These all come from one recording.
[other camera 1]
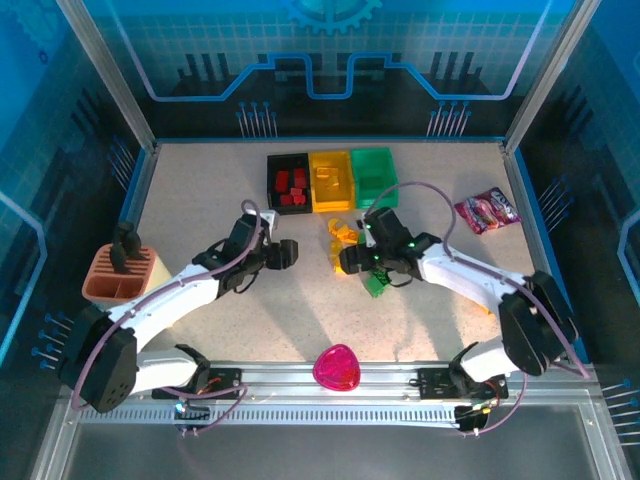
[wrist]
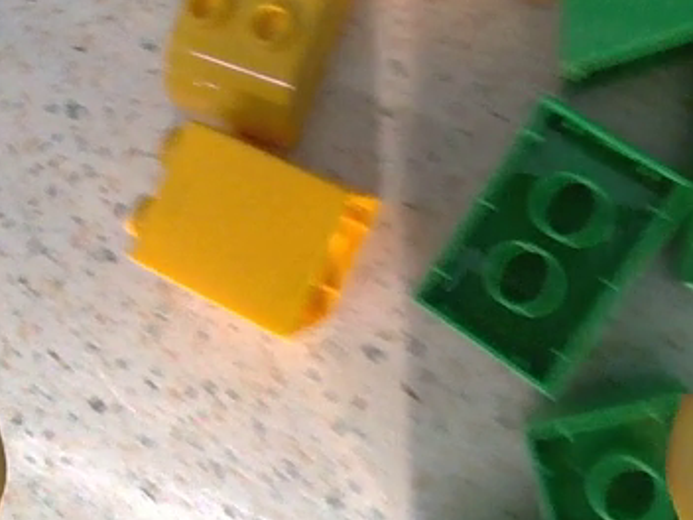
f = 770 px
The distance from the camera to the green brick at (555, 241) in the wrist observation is 0.150 meters.
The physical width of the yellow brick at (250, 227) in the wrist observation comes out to 0.031 meters.
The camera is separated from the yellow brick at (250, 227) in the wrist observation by 0.151 meters.
